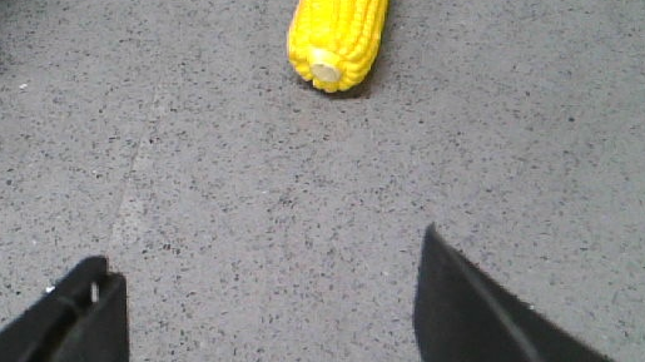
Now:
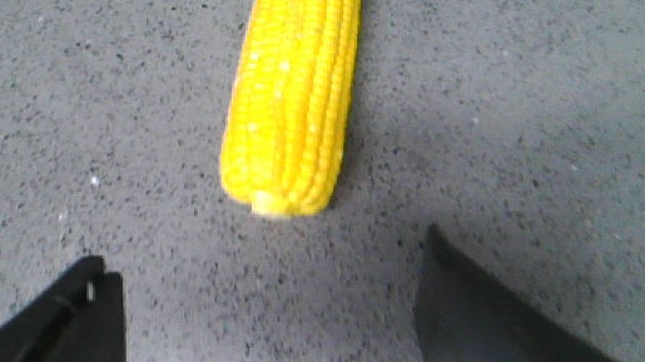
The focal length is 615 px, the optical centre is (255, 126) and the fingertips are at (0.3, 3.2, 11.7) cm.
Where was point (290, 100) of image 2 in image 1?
out of view
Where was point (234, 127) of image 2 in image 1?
[301, 11]
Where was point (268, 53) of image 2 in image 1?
out of view
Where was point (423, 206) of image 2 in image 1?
[440, 101]
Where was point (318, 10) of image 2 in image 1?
out of view
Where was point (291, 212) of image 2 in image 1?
[339, 70]
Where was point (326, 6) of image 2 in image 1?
out of view
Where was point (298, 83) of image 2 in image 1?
out of view
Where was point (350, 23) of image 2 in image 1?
out of view
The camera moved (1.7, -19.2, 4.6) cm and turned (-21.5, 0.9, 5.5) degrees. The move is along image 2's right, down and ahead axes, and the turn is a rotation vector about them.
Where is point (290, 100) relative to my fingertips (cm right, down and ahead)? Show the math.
Same point in image 1: out of view, so can't triangulate
Depth by eye ≈ 25.3 cm
Right of the camera = (x − centre x) × depth ÷ focal length = (290 − 255) × 25.3 ÷ 615 = 1.4 cm
Down from the camera = (y − centre y) × depth ÷ focal length = (100 − 126) × 25.3 ÷ 615 = -1.1 cm
Offset = (right, down, depth) − fingertips = (1.4, -1.1, 25.3) − (0.3, 3.2, 11.7) = (1.1, -4.3, 13.6) cm
Between the fingers? no
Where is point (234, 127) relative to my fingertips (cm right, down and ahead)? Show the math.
Same point in image 1: (301, 11)
Lens distortion: small
Corrected for the turn = (301, 11) rotated by (21.5, -0.9, -5.5) degrees = (272, -263)
Disparity in y = -263 − 127 = -390 px
Pixels from centre = -263 − 126 = -389 px
Depth = (focal length × move down − pixels from centre × move ahead) ÷ disparity = (615 × (-19.2) − (-389) × 4.6) ÷ (-390) = (-11808 − (-1789.4)) ÷ (-390) = -10018.6 ÷ (-390) = 25.7 cm
Right of the camera = (x − centre x) × depth ÷ focal length = (234 − 255) × 25.7 ÷ 615 = -0.9 cm
Down from the camera = (y − centre y) × depth ÷ focal length = (127 − 126) × 25.7 ÷ 615 = 0.0 cm
Offset = (right, down, depth) − fingertips = (-0.9, 0.0, 25.7) − (0.3, 3.2, 11.7) = (-1.2, -3.2, 14.0) cm
Between the fingers? no
